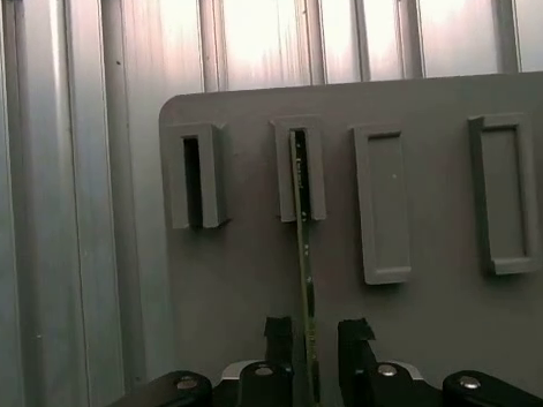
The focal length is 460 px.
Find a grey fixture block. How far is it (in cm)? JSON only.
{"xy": [502, 152], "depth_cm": 16.7}
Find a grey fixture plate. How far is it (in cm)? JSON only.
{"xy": [520, 322], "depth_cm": 17.4}
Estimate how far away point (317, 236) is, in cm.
17.4
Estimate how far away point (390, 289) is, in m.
0.174
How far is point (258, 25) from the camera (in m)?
0.184
